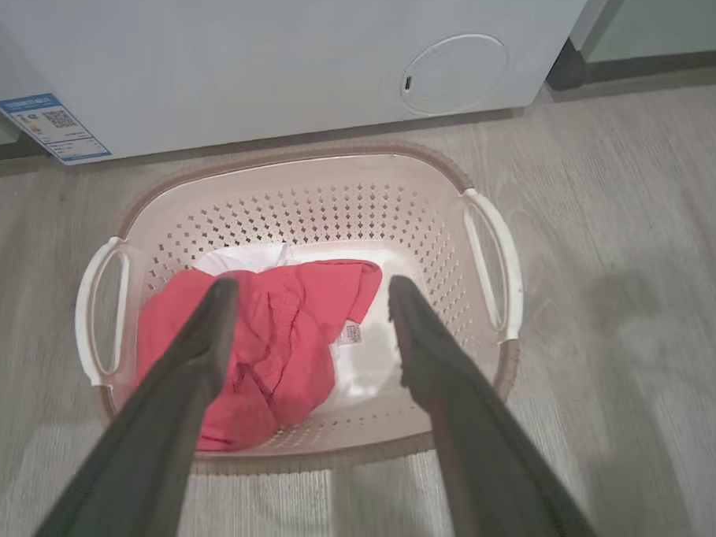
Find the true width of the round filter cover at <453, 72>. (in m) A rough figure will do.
0.11 metres
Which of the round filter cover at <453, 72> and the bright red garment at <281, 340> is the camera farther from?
the round filter cover
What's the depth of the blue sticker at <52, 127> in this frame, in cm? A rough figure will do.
43 centimetres
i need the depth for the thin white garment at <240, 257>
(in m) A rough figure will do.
0.41 metres
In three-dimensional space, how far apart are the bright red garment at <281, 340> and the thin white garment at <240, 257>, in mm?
110 millimetres
